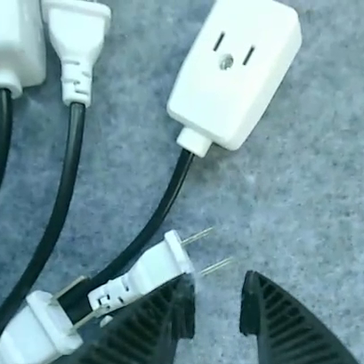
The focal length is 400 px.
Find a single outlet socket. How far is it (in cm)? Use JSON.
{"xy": [235, 72], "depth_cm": 13.1}
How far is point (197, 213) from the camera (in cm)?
14.8
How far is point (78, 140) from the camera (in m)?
0.14
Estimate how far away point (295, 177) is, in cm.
14.9
